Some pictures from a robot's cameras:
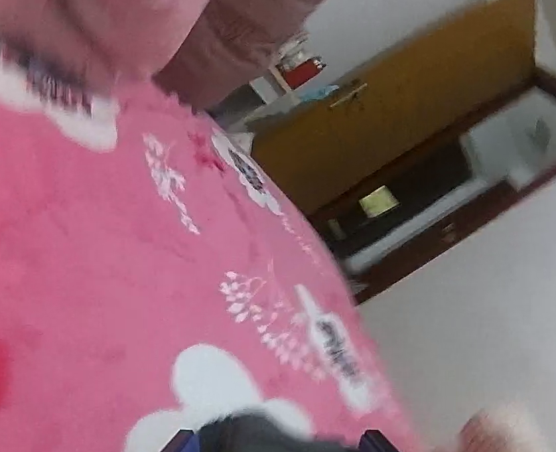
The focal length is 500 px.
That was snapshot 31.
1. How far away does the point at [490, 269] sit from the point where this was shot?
200.3 centimetres
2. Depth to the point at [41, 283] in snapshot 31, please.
25.5 centimetres
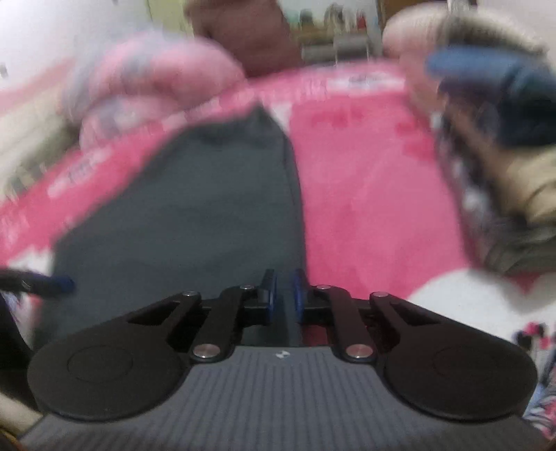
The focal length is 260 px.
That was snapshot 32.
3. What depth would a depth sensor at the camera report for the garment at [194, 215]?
24.6 centimetres
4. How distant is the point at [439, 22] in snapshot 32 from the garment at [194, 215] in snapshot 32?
37.1 centimetres
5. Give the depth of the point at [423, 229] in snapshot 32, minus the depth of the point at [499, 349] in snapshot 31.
-153.9 centimetres
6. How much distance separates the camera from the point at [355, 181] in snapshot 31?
295.2 centimetres
